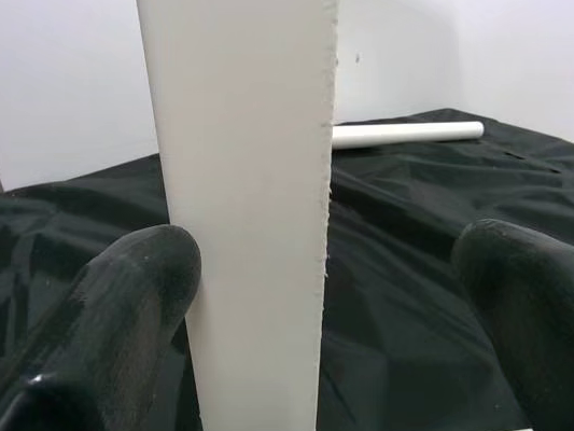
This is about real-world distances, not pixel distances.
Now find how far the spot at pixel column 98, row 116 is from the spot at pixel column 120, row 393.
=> Best guess: 48.0 cm.
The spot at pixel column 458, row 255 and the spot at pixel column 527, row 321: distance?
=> Around 2.9 cm, point to point.
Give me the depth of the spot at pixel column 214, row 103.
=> The depth is 8.8 cm.
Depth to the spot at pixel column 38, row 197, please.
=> The spot at pixel column 38, row 197 sits about 47.8 cm away.
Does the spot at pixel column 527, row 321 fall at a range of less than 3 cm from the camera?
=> No
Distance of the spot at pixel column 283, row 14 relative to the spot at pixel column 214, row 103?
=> Estimated: 2.1 cm.
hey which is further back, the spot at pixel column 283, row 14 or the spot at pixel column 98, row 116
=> The spot at pixel column 98, row 116 is the more distant one.
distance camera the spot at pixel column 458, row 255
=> It's 10.1 cm away.
